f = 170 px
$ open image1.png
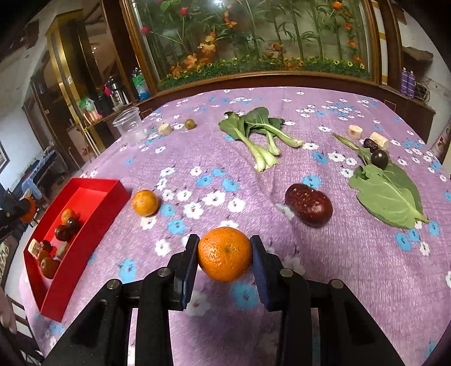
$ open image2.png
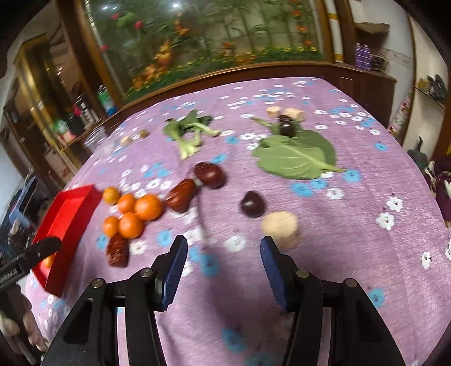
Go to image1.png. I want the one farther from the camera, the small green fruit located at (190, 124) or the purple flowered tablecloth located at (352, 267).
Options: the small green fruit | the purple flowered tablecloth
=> the small green fruit
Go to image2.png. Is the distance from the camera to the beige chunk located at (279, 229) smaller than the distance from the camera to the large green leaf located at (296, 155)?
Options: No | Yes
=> Yes
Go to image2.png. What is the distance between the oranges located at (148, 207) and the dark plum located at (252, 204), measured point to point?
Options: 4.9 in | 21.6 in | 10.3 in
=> 4.9 in
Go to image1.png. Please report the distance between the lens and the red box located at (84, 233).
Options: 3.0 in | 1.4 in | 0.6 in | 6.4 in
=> 6.4 in
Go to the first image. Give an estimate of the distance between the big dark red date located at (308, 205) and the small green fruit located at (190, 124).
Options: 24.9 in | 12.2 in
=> 12.2 in
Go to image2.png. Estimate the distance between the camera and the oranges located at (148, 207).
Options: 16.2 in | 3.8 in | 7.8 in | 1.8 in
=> 7.8 in
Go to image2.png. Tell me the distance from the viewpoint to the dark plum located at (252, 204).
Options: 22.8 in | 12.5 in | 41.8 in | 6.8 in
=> 6.8 in
